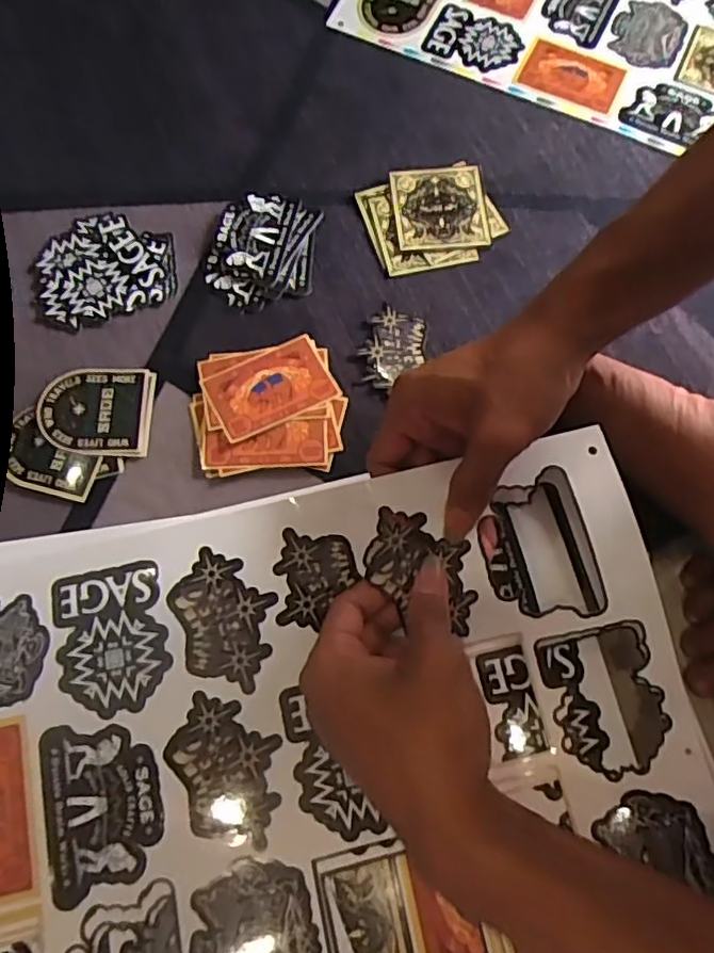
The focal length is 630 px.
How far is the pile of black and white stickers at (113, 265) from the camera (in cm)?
45.1
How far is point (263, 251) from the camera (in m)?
0.453
